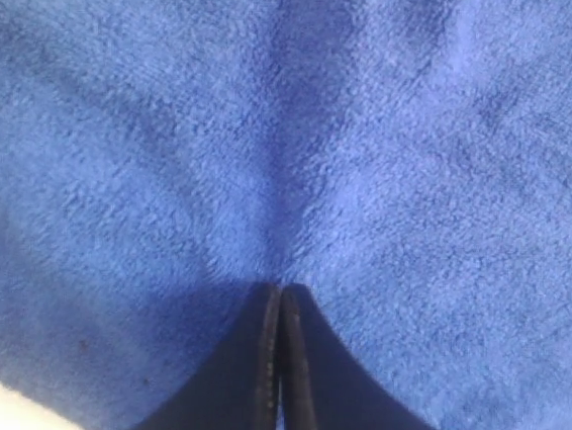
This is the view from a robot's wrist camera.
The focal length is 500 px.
camera-to-towel at (410,120) distance (inches) ... 4.5
camera-to-spot at pixel (571,422) distance (inches) ... 5.3
camera-to-spot at pixel (517,287) distance (inches) ... 5.0
camera-to-spot at pixel (154,181) distance (inches) ... 4.4
camera-to-spot at pixel (315,68) distance (inches) ... 4.3
camera-to-spot at pixel (208,344) distance (inches) ... 4.8
closer to camera (the spot at pixel (521,92) vs the spot at pixel (351,358)) ... spot at pixel (351,358)
straight-line distance the towel at (410,120) to the spot at pixel (521,92) (inches) ... 1.1
